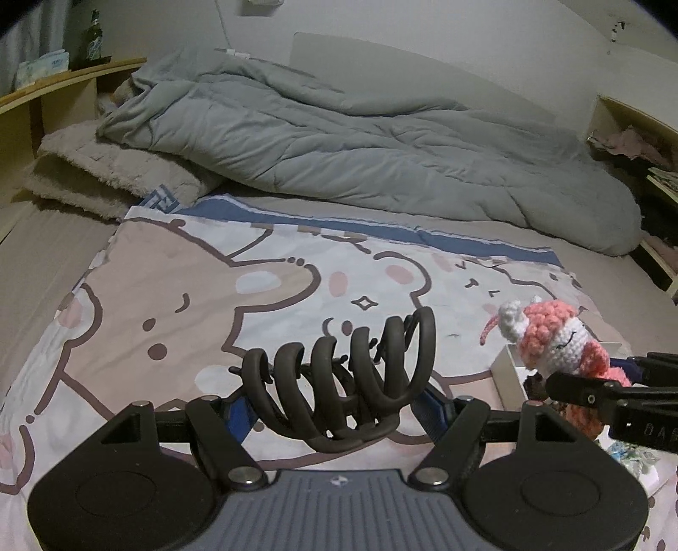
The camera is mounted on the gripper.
The surface at (x=170, y=481) has a depth from the camera of 5.2 cm.
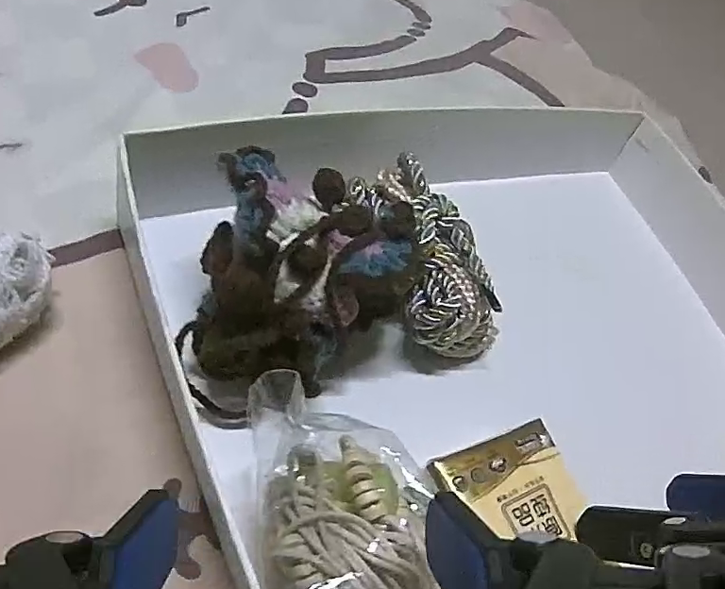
The surface at (x=275, y=288) has a depth from the camera of 23.8 cm.
